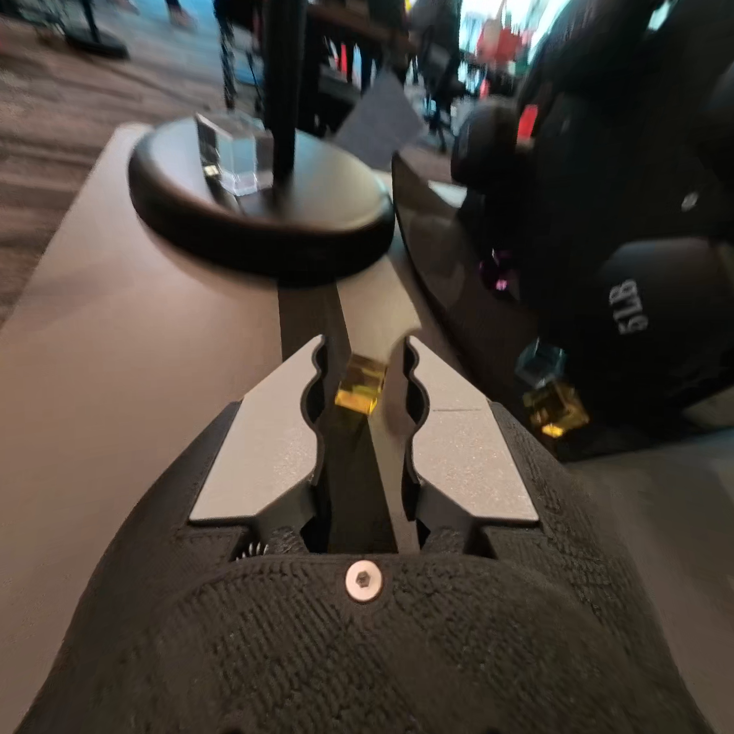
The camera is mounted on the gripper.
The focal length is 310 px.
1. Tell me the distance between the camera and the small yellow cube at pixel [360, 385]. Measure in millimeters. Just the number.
171
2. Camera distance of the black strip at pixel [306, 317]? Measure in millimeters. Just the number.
228
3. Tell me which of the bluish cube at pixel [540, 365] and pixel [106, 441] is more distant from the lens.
bluish cube at pixel [540, 365]
